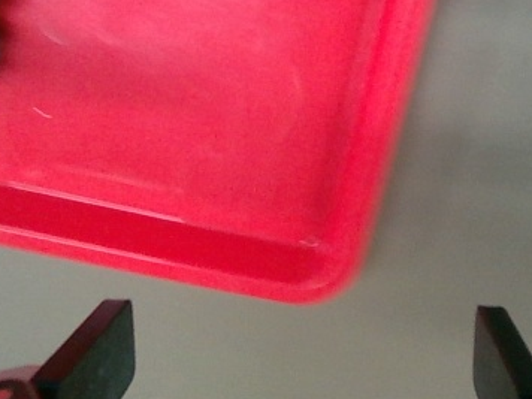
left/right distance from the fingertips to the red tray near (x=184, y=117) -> Best guess: 0.083 m left.
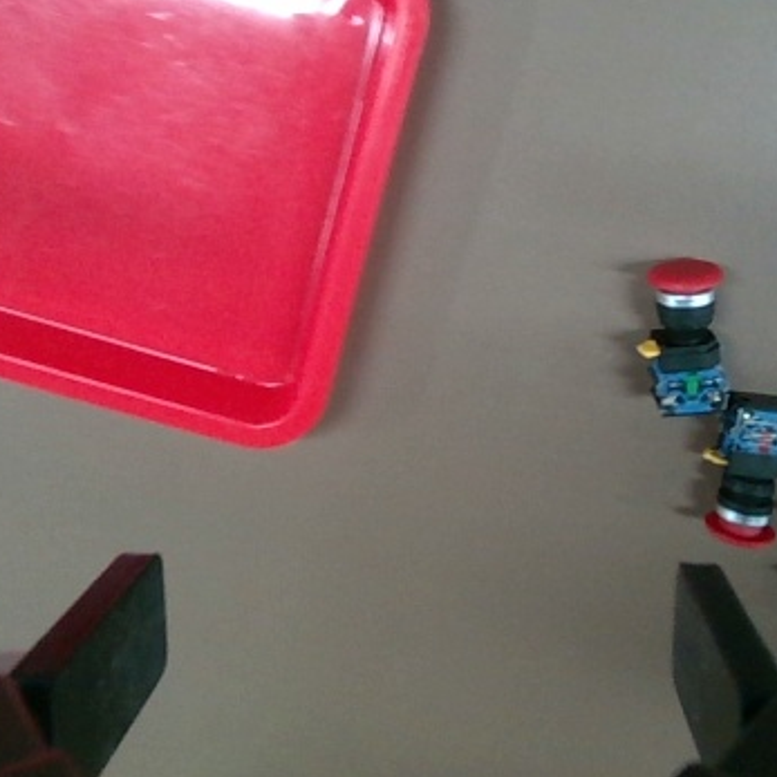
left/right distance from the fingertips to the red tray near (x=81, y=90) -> Best guess: 0.190 m left.
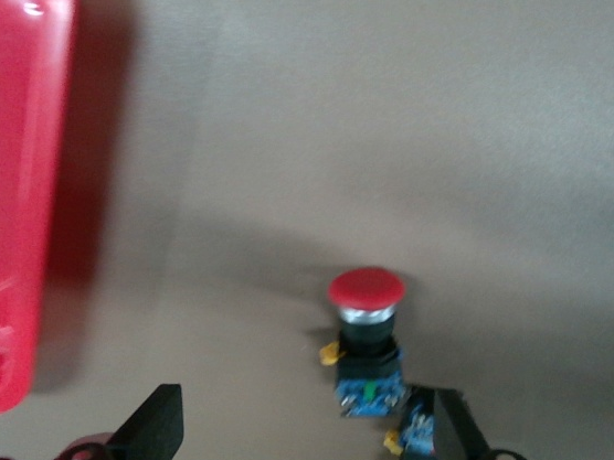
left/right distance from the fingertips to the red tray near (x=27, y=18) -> Best guess: 0.136 m left.
